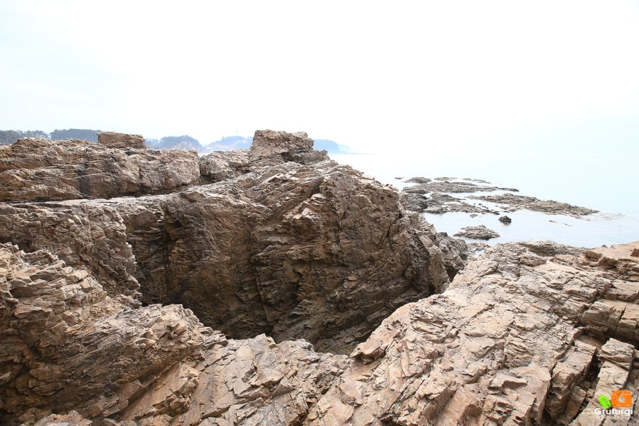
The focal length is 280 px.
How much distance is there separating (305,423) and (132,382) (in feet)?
13.2

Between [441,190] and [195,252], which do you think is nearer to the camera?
[195,252]

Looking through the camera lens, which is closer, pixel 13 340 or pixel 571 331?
pixel 13 340

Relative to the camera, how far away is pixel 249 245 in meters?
13.3

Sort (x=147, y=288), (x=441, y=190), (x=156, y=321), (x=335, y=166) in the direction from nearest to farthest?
1. (x=156, y=321)
2. (x=147, y=288)
3. (x=335, y=166)
4. (x=441, y=190)

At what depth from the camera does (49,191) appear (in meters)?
10.4

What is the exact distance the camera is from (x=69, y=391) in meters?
5.80

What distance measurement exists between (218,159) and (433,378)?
46.3 feet

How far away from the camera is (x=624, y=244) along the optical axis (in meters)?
12.0

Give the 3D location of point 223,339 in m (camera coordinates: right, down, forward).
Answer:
(-2.84, 3.71, 8.28)

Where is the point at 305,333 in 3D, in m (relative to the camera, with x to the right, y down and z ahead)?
(-0.65, 5.80, 13.57)

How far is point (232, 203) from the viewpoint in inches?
504

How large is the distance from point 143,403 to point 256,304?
771 centimetres

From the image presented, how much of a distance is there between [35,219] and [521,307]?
15027 millimetres

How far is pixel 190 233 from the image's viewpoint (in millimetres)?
12148

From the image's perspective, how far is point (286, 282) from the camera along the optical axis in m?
13.9

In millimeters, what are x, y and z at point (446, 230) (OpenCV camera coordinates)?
(12589, 1742, 27922)

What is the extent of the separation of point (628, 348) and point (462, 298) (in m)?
4.10

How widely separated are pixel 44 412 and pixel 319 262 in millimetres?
10249

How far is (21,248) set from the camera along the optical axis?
24.8 ft

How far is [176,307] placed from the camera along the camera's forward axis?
8164 millimetres

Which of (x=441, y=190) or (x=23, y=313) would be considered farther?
(x=441, y=190)

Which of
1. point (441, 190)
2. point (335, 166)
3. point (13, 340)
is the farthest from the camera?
point (441, 190)
